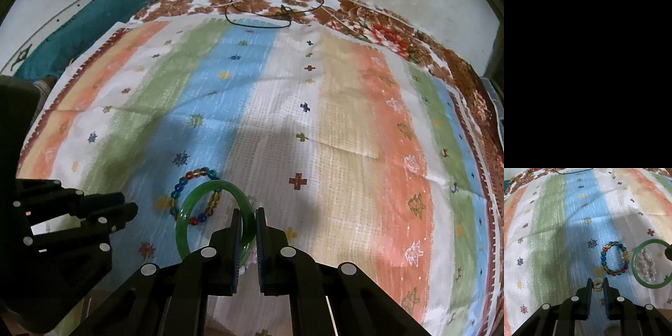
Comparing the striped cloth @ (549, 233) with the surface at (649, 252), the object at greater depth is the striped cloth @ (549, 233).
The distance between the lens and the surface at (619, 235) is 19.4 cm.
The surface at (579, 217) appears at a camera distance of 22.0 cm.
